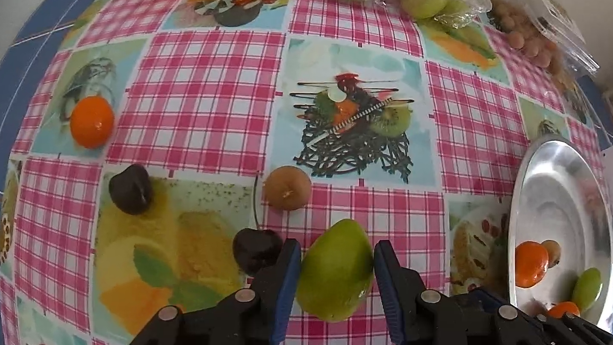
To tow the fuzzy brown kiwi-like fruit at <286, 186> over to the kiwi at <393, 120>, which way should the robot drag it, left or right?
Right.
If the camera fired its flash, would the kiwi catch more of that light than the smooth green fruit at <336, 275>?
No.
Would the smooth green fruit at <336, 275> need a longer hook than the kiwi to pull it in to the camera?
No.
If the fuzzy brown kiwi-like fruit at <286, 186> tows the kiwi behind it, which way is the pair heading in the image, right or left?
Left.
Sweeping your gaze down the frame from its upper edge, which would you notice first, the smooth green fruit at <336, 275> or the kiwi?
The kiwi.
